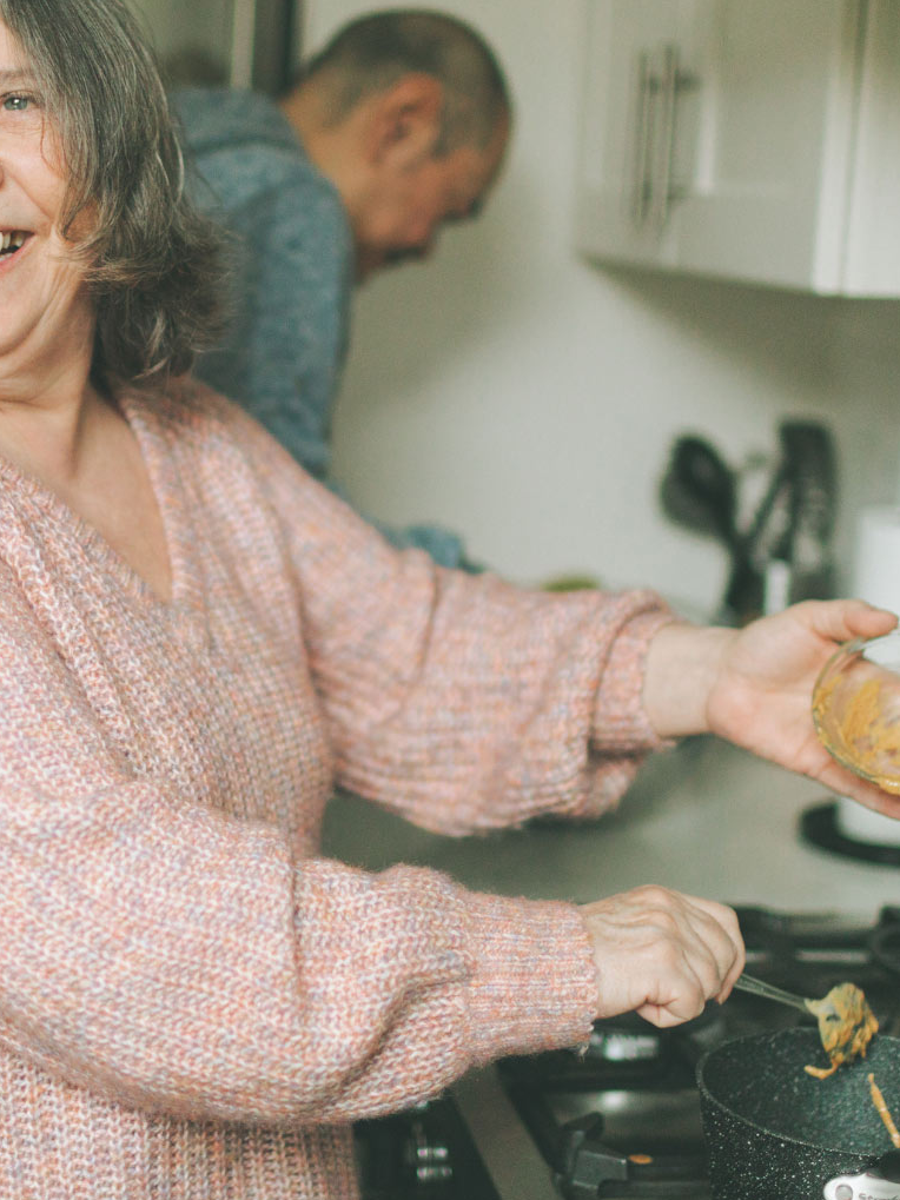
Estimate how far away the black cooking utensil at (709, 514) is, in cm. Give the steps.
Endpoints: (673, 444), (761, 611)
True span ≈ 24.4 cm
Span in pixels = √((761 - 673)² + (611 - 444)²) = 189 px
Focal length ≈ 1850 px
Depth = focal length × true span / span in pixels = 1850 × 24.4 / 189 = 238.8 cm
